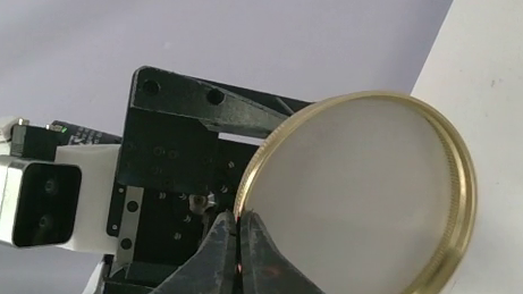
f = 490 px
Prompt: Does the hand's line of travel pass the gold jar lid @ x=359, y=178 at a distance of 1 inch or less? Write 1 for yes and 0 for no.
Response: 0

